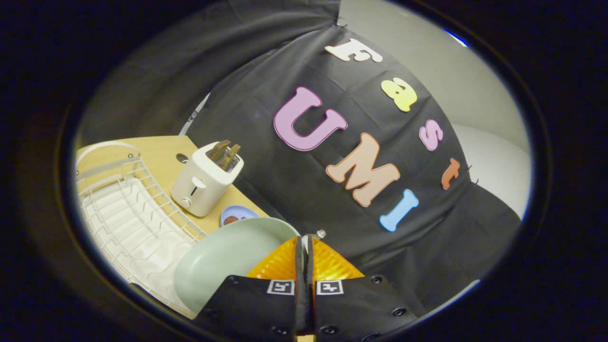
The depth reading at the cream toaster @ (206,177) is 31.3 cm.
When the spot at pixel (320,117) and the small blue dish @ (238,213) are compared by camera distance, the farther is the spot at pixel (320,117).
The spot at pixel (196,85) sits 48.3 cm from the camera.
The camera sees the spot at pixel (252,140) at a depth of 70.8 cm.
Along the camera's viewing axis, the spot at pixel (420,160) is 74.9 cm out.
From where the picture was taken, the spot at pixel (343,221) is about 79.5 cm away.
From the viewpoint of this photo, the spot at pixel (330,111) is 69.1 cm away.
